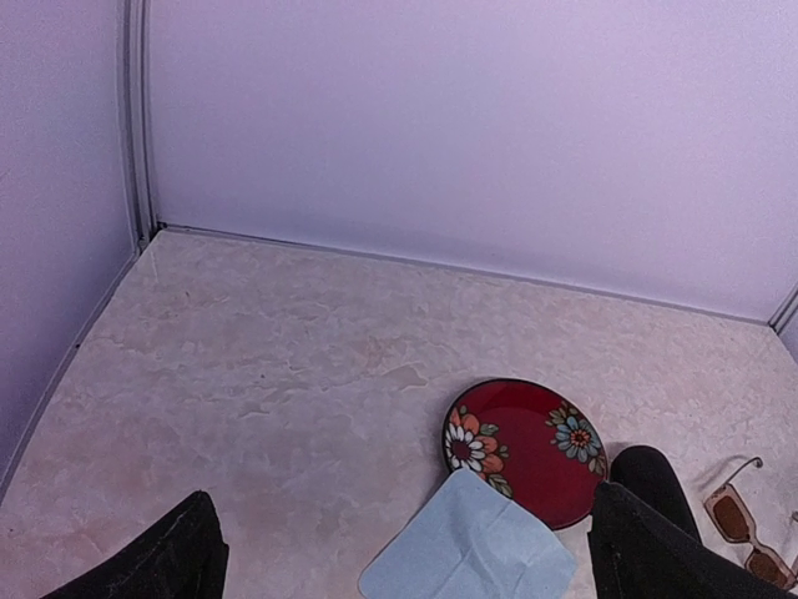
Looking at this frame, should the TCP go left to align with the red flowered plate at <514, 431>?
no
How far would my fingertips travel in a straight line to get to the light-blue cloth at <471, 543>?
24.3 cm
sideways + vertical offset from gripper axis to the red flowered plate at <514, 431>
right: 10.5 cm and down: 19.1 cm
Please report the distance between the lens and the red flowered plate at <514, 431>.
38.6 cm
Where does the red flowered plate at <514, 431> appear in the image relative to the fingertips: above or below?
above
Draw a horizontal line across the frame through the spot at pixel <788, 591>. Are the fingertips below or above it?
above
